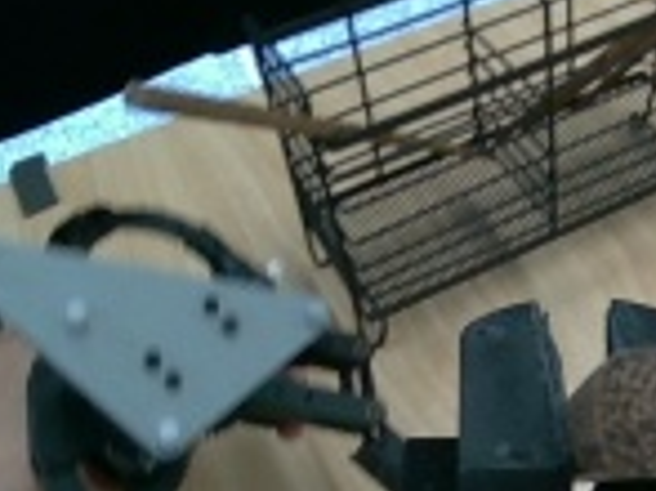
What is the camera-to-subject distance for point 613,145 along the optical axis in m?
0.516

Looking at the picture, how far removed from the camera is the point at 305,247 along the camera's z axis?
0.513m

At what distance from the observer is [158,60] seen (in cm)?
141.6

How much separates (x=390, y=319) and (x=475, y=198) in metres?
0.089

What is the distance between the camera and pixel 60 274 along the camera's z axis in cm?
26.1

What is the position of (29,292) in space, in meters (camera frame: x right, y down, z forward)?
(-0.073, 0.012, 0.258)

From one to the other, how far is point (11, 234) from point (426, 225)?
0.230 m

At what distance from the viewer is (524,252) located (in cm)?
47.3

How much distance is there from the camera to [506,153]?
0.525 m

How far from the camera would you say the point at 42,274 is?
260mm

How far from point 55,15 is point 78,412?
43.62 inches

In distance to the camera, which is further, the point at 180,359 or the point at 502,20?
the point at 502,20

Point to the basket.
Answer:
[528, 109]

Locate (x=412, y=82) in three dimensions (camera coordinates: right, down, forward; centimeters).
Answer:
(5.4, -9.8, 60.0)

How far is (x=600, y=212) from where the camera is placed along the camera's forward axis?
1.570ft

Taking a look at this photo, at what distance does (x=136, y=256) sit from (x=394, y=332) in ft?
0.515
